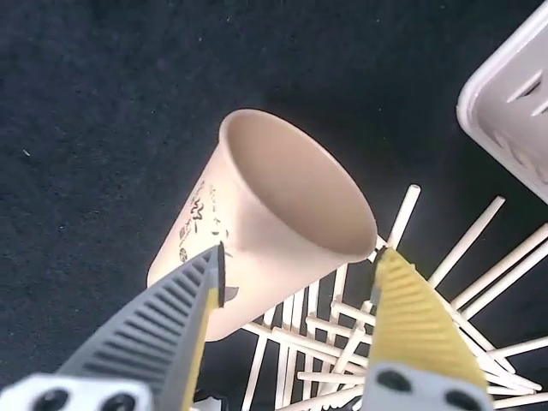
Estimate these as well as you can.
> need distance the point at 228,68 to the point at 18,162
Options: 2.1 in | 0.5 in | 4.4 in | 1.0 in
4.4 in
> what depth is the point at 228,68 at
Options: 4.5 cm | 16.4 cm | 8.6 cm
16.4 cm
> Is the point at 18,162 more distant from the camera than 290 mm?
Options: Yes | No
No
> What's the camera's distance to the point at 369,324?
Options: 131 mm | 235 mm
235 mm
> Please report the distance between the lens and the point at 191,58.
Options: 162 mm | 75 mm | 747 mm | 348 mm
162 mm
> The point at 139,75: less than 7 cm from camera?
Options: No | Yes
No
